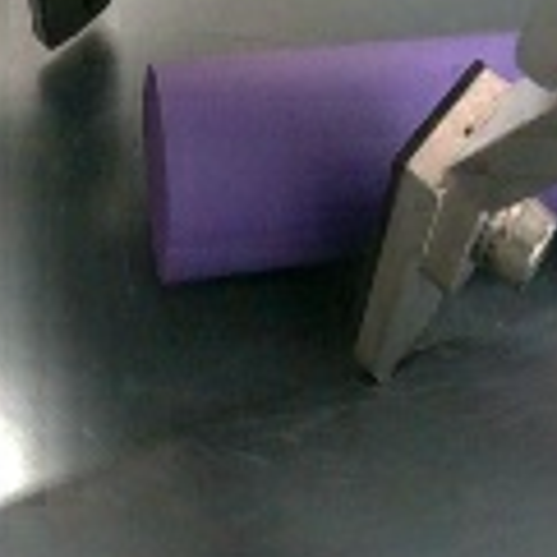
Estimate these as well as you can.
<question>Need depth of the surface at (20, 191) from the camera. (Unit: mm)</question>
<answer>150 millimeters</answer>
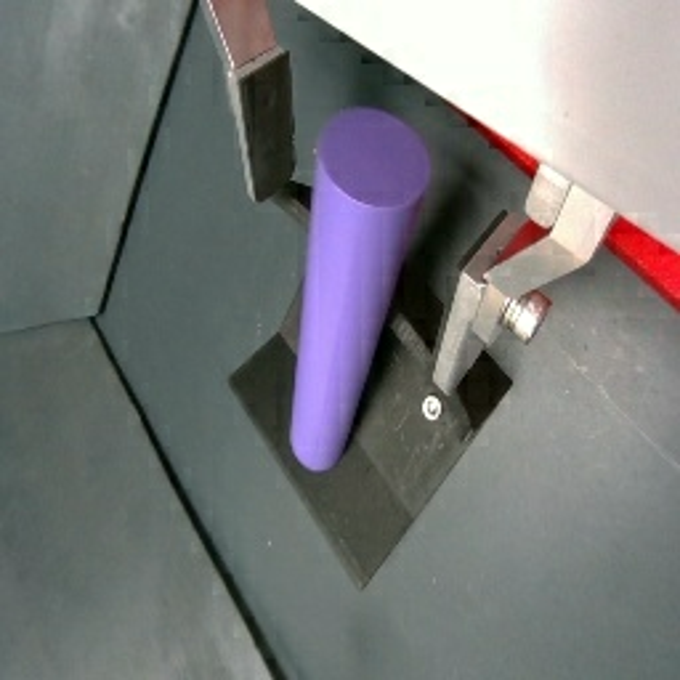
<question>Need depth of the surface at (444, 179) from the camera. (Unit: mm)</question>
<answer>211 millimeters</answer>
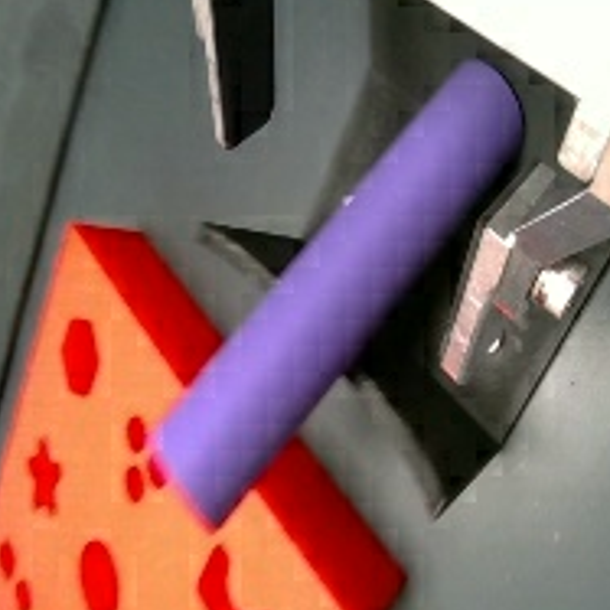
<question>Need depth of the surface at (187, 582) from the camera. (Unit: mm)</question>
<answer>244 millimeters</answer>
